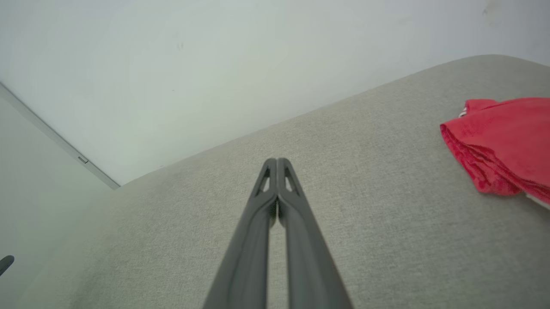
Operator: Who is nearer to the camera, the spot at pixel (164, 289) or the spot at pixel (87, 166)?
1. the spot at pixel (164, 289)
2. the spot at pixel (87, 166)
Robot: 1.
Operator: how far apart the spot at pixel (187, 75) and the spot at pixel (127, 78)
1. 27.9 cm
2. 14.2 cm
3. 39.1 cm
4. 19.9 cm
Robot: 4.
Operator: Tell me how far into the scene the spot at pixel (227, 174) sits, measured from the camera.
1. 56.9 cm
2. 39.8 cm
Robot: 2.
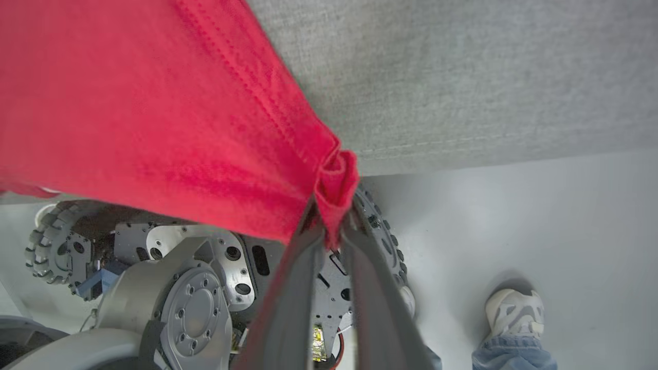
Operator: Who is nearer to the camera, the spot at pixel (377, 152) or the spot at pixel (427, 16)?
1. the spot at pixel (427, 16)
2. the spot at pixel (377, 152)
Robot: 1.
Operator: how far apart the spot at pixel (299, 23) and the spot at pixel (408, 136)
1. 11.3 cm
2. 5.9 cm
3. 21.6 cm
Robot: 2.
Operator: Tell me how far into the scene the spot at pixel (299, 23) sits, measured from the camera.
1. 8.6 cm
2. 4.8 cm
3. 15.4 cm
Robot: 1.
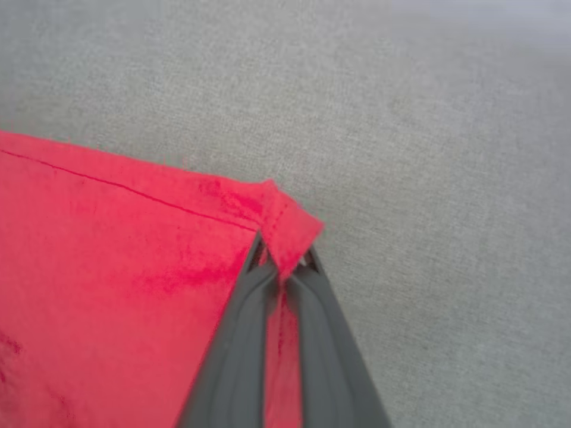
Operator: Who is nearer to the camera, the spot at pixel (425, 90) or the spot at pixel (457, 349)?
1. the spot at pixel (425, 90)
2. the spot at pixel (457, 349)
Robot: 2.
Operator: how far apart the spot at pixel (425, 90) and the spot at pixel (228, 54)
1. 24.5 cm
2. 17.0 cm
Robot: 2.
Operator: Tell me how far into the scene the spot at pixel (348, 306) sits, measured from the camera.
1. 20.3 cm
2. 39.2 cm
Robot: 1.
